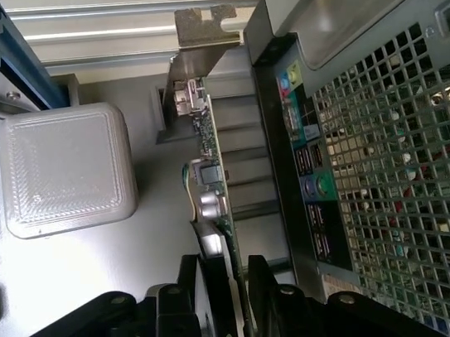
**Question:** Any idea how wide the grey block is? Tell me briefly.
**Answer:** 2.8 centimetres

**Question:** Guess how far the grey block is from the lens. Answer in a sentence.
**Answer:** It's roughly 7.4 centimetres from the lens.

